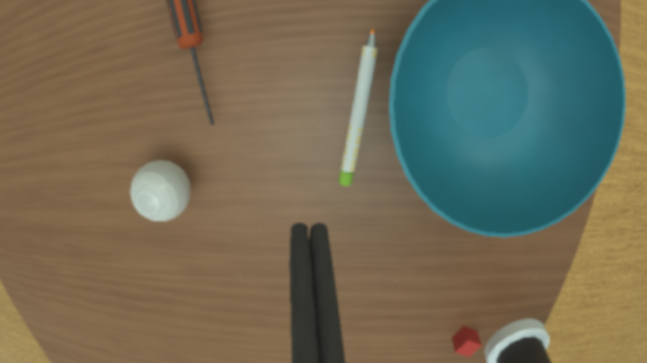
The off-center distance of the ball at pixel (160, 191) from the gripper centerline is 11.1 cm left.
Measured from the fingertips, the bowl at pixel (507, 101) is 24.0 cm away.
Measured from the fingertips, the marker at pixel (359, 110) is 17.8 cm away.
To line the gripper up with the block at pixel (466, 340), it needs to move 20.3 cm right.
To line up with the screwdriver at pixel (185, 22), the gripper must shift left.
For the fingertips to be even with the ball at pixel (160, 191), the arm must advance 14.5 cm.
From the end effector fingertips to the point at (399, 29) it is 21.0 cm.
From where the picture was taken, the screwdriver at pixel (185, 22) is about 24.1 cm away.
